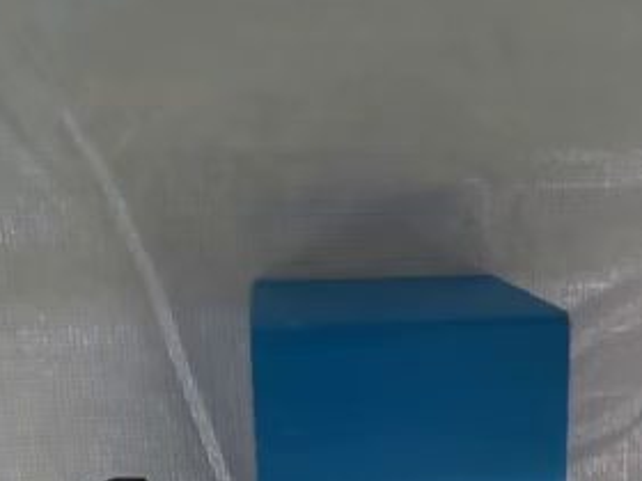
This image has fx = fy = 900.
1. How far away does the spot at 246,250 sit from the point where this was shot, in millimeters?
144
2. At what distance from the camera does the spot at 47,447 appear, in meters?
0.143
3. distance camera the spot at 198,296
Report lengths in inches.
5.6
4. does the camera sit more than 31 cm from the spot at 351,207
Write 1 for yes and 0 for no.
0
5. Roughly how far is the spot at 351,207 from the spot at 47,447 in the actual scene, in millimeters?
61
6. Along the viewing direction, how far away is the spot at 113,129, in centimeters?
14.0
